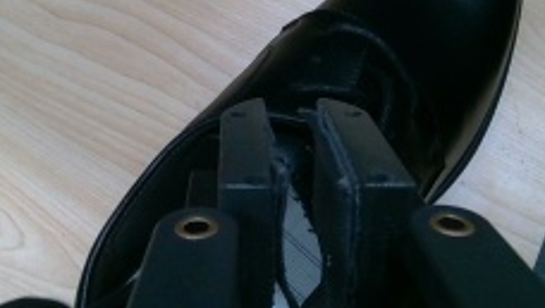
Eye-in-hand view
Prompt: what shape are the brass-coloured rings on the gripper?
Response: they're round, with a hole in the middle.

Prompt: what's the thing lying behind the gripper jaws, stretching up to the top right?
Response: a black shoe

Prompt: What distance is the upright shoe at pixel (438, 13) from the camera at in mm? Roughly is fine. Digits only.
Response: 219

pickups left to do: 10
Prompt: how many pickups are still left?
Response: there are 10 pickups left.

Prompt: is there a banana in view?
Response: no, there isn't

